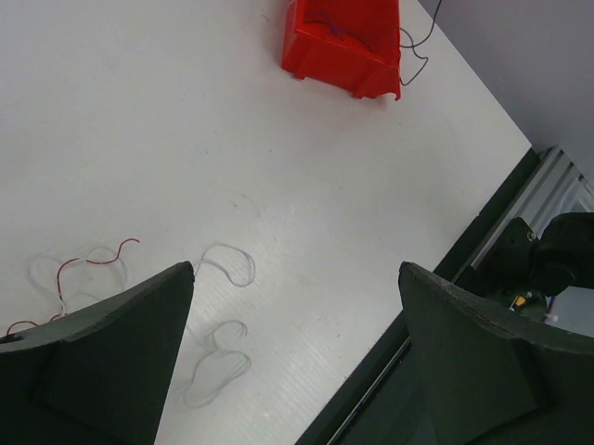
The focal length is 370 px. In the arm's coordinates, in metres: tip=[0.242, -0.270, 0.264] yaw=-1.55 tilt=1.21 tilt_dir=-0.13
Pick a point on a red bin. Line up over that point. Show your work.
Red bin: at (341, 42)
Going straight down, the gripper lands at: (208, 310)
Error right in the image ≈ 0.119 m
Error up in the image ≈ 0.309 m
Image right, in the arm's axes = (cos(yaw), sin(yaw)) = (cos(-1.55), sin(-1.55)) = (0.021, -1.000)
Image up, in the arm's axes = (-sin(yaw), cos(yaw)) = (1.000, 0.021)
Move = error right × image right + error up × image up = 0.119 × (0.021, -1.000) + 0.309 × (1.000, 0.021) = (0.311, -0.113) m
Goal = tip + move = (0.242, -0.270) + (0.311, -0.113) = (0.553, -0.383) m
Length of the move = √(0.311² + (-0.113)²) = 0.331 m
Lined up to begin with (within 0.02 m)? 0.331 ≥ 0.02, so no
